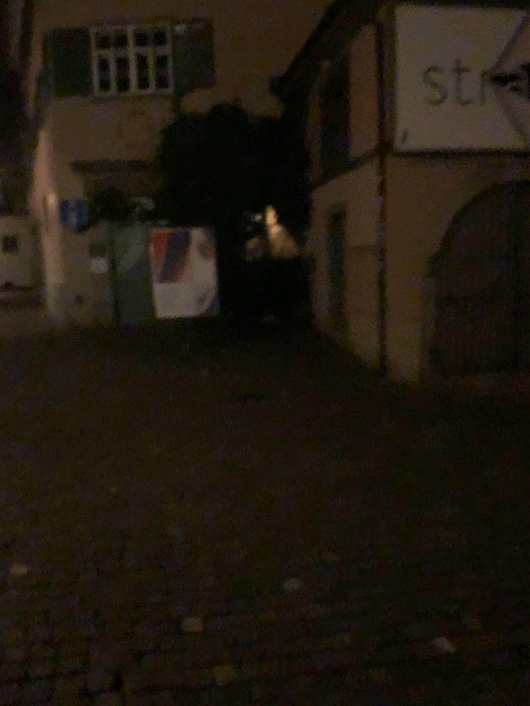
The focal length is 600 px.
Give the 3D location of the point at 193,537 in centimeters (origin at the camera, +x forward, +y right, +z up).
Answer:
(336, -40, -108)

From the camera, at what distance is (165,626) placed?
254 centimetres

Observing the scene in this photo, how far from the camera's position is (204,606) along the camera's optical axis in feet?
8.86

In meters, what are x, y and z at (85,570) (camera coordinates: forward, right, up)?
(2.94, -0.88, -1.11)

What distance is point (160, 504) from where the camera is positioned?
378 centimetres

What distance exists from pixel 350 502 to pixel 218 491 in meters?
0.89

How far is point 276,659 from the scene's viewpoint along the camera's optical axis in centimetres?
237

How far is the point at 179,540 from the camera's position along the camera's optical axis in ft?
10.9

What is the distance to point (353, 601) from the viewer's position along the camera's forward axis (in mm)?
2797

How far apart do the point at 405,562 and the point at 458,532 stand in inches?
21.8

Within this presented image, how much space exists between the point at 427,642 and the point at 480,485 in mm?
2013

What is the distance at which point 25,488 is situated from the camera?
396cm

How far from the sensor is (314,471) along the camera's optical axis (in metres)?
4.49

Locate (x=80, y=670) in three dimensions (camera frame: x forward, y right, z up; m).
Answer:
(2.23, -0.68, -1.21)

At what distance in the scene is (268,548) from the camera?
3275 millimetres
